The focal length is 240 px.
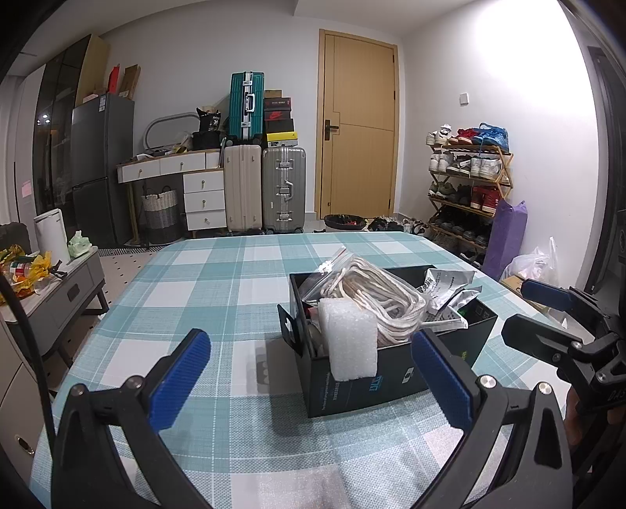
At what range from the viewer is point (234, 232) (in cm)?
191.0

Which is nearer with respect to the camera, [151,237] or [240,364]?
[240,364]

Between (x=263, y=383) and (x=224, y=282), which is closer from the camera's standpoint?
(x=263, y=383)

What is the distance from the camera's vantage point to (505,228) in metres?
1.034

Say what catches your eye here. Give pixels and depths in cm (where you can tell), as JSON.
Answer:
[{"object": "silver pouch", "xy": [446, 288]}, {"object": "teal checked table", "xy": [219, 282], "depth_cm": 36.5}, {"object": "shoe rack", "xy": [466, 196], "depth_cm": 137.2}, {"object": "white foam block", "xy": [348, 343], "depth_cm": 11.3}, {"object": "grey cabinet", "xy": [67, 294]}, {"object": "black open box", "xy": [391, 382], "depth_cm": 16.2}]

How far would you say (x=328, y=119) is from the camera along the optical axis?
2111 millimetres

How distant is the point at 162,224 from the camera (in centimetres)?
170.1

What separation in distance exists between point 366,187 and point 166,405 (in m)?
2.654

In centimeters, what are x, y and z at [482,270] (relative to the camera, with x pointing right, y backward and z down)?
(106.9, -122.6, 6.2)

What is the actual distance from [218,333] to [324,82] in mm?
2526

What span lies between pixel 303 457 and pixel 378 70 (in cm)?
296.8

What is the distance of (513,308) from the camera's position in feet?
0.971

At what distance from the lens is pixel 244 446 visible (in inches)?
5.24

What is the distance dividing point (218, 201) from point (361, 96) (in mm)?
1799

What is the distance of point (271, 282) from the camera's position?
0.375 meters

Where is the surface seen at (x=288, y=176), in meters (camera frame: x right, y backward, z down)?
(-0.179, -1.800, -0.657)

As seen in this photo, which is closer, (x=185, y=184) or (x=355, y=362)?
(x=355, y=362)

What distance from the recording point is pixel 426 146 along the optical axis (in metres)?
1.981
